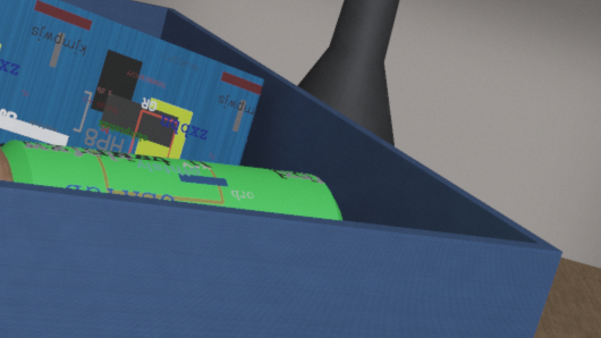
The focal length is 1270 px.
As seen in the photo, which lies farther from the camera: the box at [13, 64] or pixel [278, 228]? The box at [13, 64] is the more distant one.
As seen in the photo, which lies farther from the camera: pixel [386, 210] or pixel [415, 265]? Pixel [386, 210] is the more distant one.
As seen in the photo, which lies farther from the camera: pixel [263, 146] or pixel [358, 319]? Pixel [263, 146] is the more distant one.
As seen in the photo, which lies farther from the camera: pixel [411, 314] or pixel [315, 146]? Pixel [315, 146] is the more distant one.
